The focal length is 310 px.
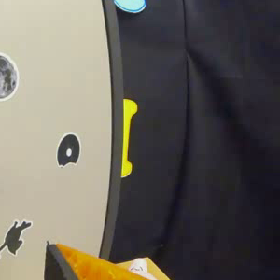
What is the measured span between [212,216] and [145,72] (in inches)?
24.91

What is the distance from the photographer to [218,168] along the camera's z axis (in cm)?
108.7

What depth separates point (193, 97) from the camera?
1.154 m

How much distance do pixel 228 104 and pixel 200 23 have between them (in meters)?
0.343

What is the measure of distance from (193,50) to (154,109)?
306 mm

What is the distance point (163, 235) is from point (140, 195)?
274 millimetres

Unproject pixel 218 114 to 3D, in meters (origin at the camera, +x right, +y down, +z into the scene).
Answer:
(0.289, -0.093, 1.077)

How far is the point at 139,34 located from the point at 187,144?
48.5cm

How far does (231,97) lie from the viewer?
102.1cm

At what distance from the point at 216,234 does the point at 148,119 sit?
0.545m

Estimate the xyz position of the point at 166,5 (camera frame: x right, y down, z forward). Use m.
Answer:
(0.153, -0.545, 1.067)

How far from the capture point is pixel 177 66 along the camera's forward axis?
1.116m

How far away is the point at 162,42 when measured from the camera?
106.7 centimetres

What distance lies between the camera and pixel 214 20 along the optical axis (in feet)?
3.351

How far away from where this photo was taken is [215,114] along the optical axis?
1.085m

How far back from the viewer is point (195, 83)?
1.140m

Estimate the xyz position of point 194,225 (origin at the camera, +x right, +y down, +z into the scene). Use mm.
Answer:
(248, 366, 1169)

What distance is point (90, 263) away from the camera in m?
0.128
